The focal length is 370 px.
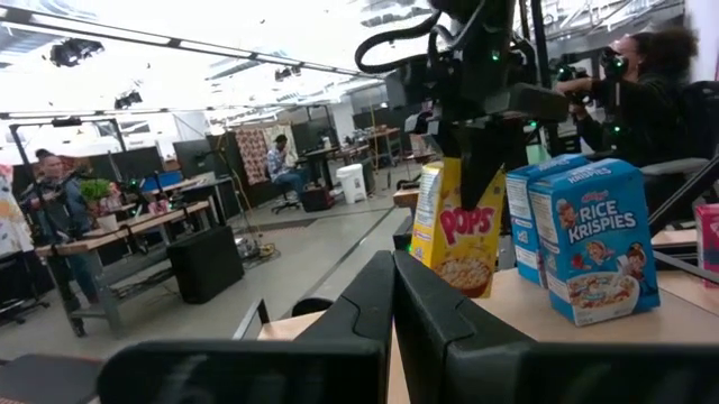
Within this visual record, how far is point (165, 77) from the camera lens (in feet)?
16.58

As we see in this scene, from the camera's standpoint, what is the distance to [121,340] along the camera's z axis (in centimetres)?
296.4

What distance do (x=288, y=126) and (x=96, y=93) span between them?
99.37 inches

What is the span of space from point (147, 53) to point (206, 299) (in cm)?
356.6

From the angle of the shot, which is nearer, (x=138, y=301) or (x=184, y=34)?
(x=138, y=301)

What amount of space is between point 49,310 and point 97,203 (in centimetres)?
187.2

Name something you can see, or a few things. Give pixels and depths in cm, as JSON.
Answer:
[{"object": "yellow cereal box", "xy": [456, 229], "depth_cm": 33.2}]

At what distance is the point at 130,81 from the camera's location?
4.84m

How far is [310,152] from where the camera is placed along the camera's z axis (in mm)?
5922

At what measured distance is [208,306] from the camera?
129.52 inches

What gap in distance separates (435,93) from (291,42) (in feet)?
18.32

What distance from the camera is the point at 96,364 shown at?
2640 millimetres

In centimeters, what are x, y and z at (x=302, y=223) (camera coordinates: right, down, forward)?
(-90.7, 28.8, 559.0)

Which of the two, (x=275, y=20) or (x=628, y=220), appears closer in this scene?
(x=628, y=220)

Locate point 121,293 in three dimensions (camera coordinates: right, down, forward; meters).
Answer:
(-2.300, 0.848, 3.453)

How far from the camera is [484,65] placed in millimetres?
314

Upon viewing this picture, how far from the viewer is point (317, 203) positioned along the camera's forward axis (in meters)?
6.12

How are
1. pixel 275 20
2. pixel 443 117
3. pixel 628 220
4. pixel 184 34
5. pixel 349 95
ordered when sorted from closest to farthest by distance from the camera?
pixel 628 220
pixel 443 117
pixel 184 34
pixel 275 20
pixel 349 95
